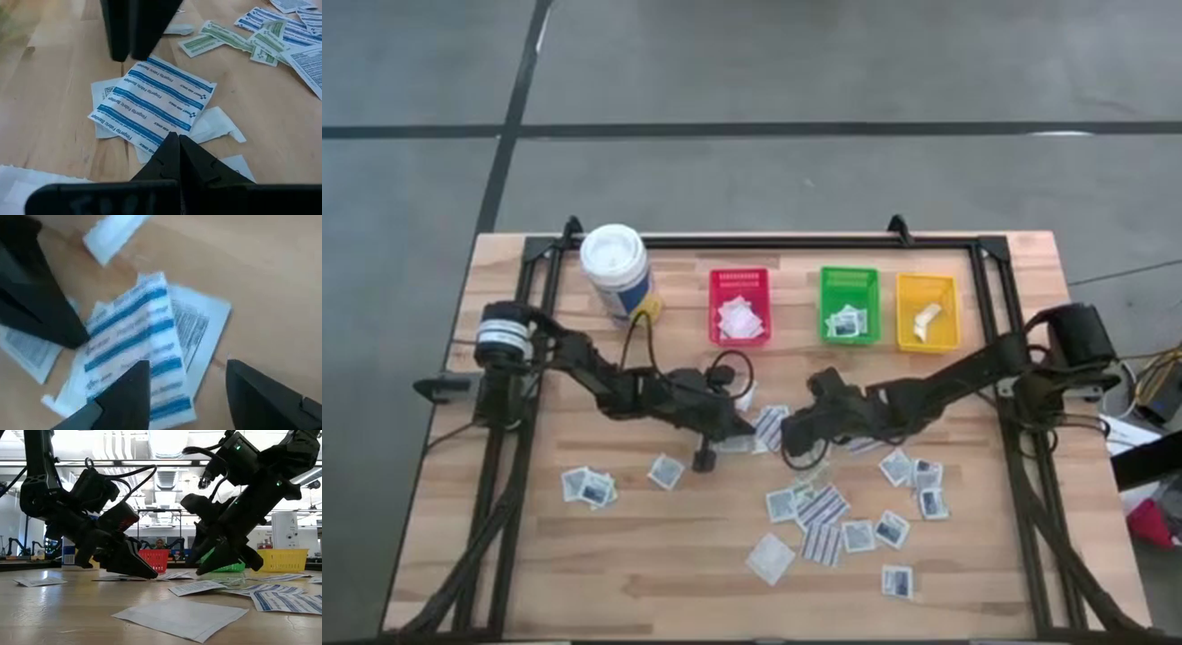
left or right of the jaws: the blue-striped packet located at x=136, y=345
A: left B: right
A
how far ahead of the gripper tips is the blue-striped packet located at x=136, y=345 along its axis
A: 6.1 cm B: 1.4 cm C: 12.4 cm D: 3.0 cm
D
